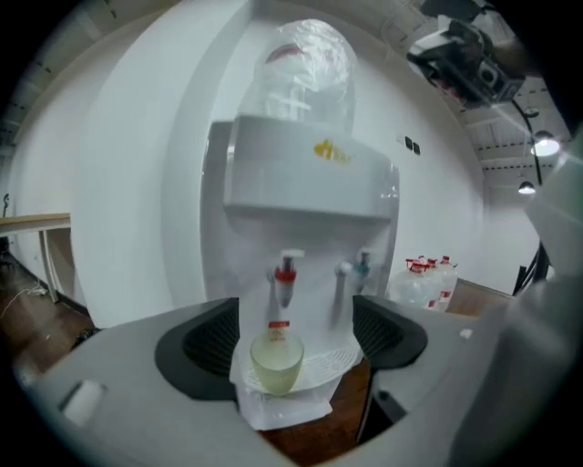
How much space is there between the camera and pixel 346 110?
0.823ft

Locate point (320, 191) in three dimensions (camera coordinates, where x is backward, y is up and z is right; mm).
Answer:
(-168, 51, 34)

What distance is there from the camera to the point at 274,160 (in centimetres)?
14.5

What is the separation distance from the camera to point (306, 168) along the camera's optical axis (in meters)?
0.157

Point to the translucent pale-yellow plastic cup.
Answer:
[277,361]

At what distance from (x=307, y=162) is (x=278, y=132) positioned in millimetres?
50

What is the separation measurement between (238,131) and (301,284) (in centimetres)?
23.3

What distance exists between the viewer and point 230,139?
12.6cm

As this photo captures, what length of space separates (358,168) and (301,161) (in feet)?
0.294

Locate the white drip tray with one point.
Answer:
(332, 365)

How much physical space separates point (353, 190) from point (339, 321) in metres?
0.260

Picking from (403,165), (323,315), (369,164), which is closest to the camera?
(369,164)

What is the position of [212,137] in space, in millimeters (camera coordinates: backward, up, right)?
(-121, 105, -89)

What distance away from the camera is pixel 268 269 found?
20.0 cm

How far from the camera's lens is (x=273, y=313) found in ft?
0.712

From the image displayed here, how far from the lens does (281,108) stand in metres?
0.191

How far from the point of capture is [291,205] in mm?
161

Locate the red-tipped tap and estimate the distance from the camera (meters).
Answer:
(284, 275), 0.150 meters

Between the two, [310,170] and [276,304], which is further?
[276,304]

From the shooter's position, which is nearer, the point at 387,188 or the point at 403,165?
the point at 387,188
